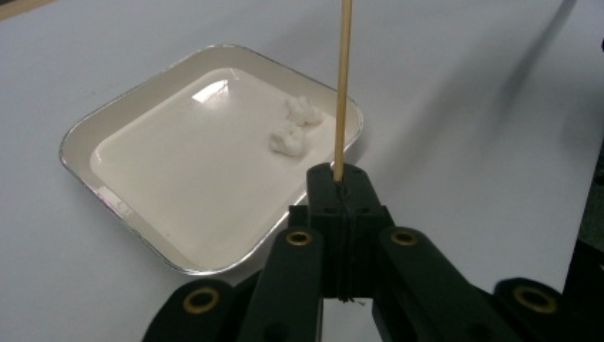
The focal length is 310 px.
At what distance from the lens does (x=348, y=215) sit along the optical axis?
0.080 m

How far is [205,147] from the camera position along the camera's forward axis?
208mm

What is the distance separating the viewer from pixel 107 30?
0.984 feet

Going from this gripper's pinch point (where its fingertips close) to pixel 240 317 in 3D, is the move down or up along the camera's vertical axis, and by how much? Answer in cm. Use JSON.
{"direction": "down", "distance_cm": 2.1}

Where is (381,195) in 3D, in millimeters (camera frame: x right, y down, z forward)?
(48, 15, 188)

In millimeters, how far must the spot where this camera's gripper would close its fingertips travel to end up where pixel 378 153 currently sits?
105

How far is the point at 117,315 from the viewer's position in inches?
5.81

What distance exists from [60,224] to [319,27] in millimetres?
264

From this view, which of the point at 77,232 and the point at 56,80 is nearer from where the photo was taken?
the point at 77,232

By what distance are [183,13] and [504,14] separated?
333 millimetres

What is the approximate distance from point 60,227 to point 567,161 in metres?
0.317

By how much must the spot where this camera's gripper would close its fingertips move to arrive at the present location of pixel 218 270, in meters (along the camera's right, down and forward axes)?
(-0.049, 0.039, 0.031)

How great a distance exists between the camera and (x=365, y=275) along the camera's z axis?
0.259 feet

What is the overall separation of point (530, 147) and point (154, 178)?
0.251 meters

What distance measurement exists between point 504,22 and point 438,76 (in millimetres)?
124

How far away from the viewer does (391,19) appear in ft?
1.025

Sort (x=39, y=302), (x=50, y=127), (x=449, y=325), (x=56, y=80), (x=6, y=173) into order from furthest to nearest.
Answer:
(x=56, y=80) → (x=50, y=127) → (x=6, y=173) → (x=39, y=302) → (x=449, y=325)

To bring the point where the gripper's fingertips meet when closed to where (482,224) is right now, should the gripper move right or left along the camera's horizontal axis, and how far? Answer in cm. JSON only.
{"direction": "right", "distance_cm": 9.3}

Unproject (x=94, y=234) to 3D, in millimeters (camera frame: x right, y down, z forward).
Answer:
(-117, 36, 173)

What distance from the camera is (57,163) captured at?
20.3 centimetres

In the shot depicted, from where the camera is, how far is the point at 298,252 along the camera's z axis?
6.7 cm

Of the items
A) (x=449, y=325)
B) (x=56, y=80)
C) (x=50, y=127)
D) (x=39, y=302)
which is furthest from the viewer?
(x=56, y=80)

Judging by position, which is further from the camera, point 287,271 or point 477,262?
point 477,262

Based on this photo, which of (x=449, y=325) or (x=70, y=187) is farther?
(x=70, y=187)

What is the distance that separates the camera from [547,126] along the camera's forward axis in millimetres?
222

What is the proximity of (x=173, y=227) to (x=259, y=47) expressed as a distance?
18.4 cm

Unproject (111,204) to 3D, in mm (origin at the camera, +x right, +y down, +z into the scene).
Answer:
(-110, 19, 178)
